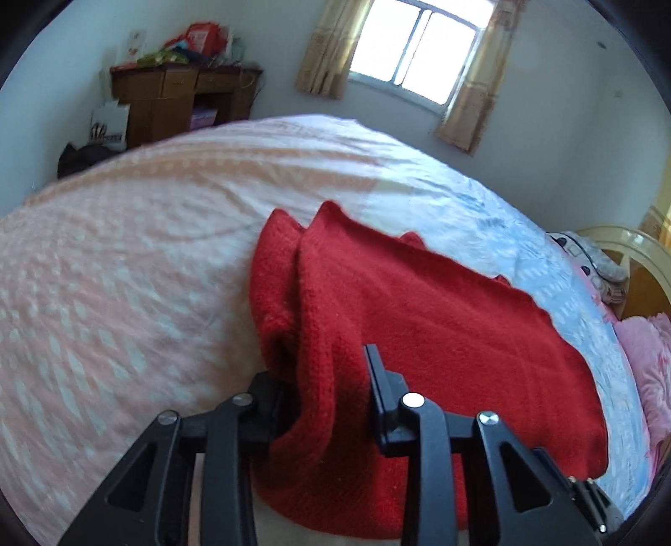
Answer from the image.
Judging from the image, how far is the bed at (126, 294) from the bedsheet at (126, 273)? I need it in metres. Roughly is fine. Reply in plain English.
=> Estimated: 0.02 m.
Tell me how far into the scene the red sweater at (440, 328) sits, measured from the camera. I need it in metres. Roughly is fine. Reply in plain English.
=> 0.17 m.
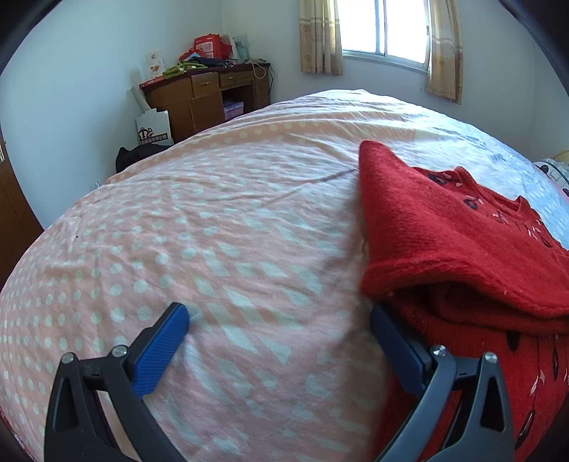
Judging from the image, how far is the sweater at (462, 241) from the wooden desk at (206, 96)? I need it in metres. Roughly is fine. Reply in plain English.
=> Estimated: 1.67 m.
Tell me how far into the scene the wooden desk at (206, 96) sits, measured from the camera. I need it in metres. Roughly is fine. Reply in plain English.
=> 1.24 m.
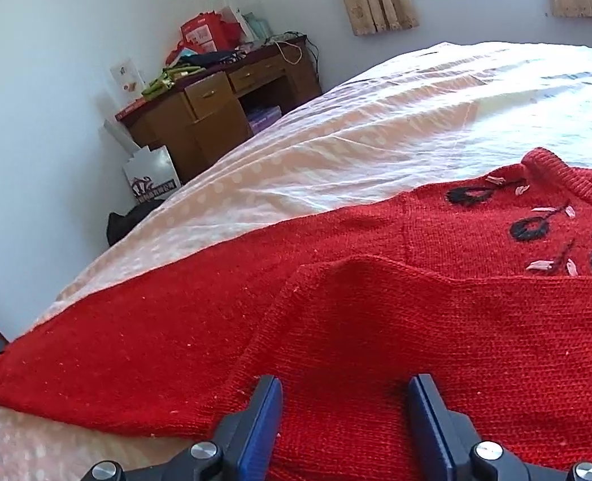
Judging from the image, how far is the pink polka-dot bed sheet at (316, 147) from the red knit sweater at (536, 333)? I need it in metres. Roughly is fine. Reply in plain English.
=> Estimated: 0.26 m.
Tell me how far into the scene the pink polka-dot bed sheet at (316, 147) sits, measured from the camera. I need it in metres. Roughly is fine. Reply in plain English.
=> 0.32 m.
